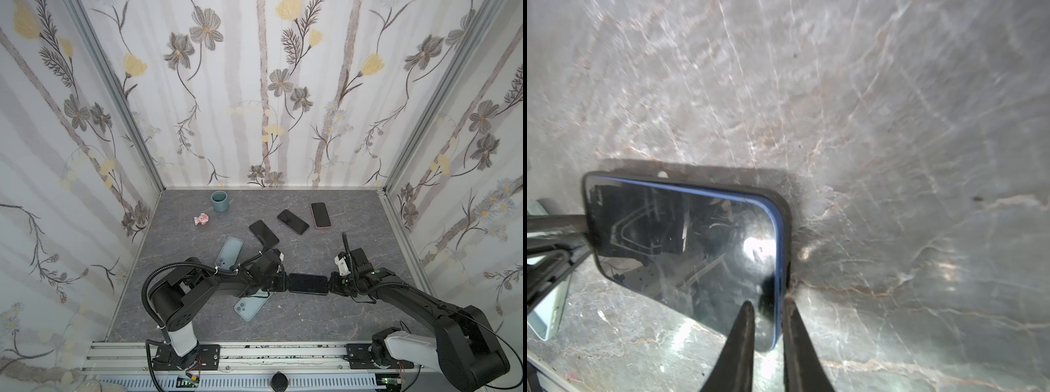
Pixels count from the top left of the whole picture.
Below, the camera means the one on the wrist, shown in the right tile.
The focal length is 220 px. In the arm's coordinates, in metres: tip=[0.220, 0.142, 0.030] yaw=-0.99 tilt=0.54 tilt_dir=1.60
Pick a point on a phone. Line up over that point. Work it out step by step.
Phone: at (683, 237)
Spot straight below the gripper: (772, 303)
Gap right in the image ≈ -0.051 m
Gap up in the image ≈ 0.020 m
Image right, in the arm's axes = (cos(yaw), sin(yaw)) = (cos(-0.99), sin(-0.99)) = (0.549, -0.836)
Image up, in the arm's axes = (-sin(yaw), cos(yaw)) = (0.836, 0.549)
Move = gap right · image right + gap up · image up = -0.051 · (0.549, -0.836) + 0.020 · (0.836, 0.549) = (-0.011, 0.054) m
Target = tip + move = (0.220, 0.142) + (-0.011, 0.054) = (0.209, 0.196) m
Length of the move = √((-0.011)² + 0.054²) = 0.055 m
Already lined up (within 0.02 m)? 0.055 ≥ 0.02, so no
